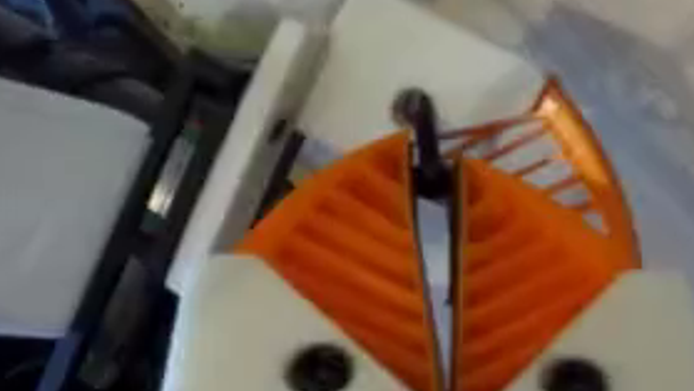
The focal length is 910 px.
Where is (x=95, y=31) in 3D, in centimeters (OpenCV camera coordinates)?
(-12.1, -8.0, 45.2)

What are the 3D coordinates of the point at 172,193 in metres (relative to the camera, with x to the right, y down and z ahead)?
(-0.041, -0.001, 0.222)

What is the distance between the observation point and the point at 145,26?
1.460ft

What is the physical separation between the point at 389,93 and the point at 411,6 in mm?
21

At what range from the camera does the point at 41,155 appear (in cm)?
20.9

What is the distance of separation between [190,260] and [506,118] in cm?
8.0

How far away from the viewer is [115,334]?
0.754 ft

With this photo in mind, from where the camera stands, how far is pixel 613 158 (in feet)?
1.191

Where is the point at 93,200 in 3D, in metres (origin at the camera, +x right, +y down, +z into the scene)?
(-0.058, 0.001, 0.219)

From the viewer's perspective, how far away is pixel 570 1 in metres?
0.359

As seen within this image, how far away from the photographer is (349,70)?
214 millimetres

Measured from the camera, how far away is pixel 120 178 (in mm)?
221

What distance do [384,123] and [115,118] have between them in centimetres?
6.2

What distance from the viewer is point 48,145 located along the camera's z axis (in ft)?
0.689

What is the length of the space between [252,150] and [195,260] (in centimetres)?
2.9

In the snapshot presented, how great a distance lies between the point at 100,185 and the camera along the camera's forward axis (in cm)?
21.9
